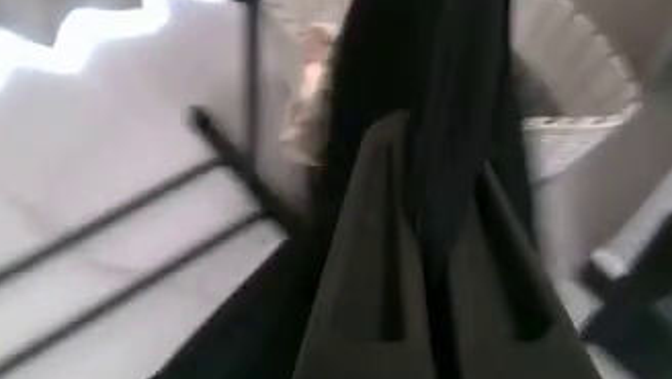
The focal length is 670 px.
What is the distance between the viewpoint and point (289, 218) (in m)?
1.178

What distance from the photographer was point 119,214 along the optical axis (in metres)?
1.179

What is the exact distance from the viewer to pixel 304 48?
0.722 meters

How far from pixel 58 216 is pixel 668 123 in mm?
1250

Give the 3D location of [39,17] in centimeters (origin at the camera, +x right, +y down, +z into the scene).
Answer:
(-60.0, -35.2, 135.5)

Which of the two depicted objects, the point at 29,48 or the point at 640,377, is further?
the point at 29,48

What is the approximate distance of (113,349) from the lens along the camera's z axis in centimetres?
104.8

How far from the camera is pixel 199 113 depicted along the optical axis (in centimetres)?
130.3

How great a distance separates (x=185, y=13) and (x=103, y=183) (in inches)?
18.58

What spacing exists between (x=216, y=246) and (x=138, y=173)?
0.703 feet

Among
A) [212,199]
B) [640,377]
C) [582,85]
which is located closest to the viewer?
[640,377]

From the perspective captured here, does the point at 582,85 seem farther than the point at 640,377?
Yes

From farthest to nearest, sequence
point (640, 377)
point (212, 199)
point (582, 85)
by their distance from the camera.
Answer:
point (212, 199)
point (582, 85)
point (640, 377)

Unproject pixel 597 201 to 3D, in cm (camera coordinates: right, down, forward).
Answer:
(51.1, 2.3, 128.8)

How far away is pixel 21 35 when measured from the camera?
1.354 m

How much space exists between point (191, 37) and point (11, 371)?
754 millimetres

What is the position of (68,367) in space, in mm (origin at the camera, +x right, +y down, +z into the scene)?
(-398, 265, 1025)

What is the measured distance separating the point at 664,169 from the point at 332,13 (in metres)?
0.791

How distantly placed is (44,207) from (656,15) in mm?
1307

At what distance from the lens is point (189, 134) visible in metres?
1.296

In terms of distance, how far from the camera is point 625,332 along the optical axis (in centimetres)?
60.8

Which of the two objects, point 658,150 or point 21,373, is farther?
point 658,150

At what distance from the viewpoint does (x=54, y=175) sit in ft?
3.963
